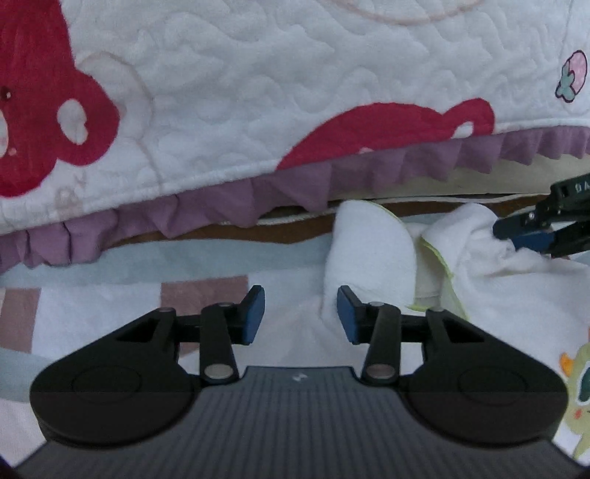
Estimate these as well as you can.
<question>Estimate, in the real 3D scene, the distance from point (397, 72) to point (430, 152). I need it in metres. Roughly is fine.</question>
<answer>0.09 m.</answer>
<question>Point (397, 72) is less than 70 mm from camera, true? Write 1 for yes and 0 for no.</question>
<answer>0</answer>
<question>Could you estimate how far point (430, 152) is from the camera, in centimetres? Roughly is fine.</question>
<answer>23 cm.</answer>
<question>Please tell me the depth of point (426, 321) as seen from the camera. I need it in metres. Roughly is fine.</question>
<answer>0.09 m.</answer>
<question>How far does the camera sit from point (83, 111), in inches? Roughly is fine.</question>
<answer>6 in.</answer>
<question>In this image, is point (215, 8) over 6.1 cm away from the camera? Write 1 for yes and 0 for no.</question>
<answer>1</answer>
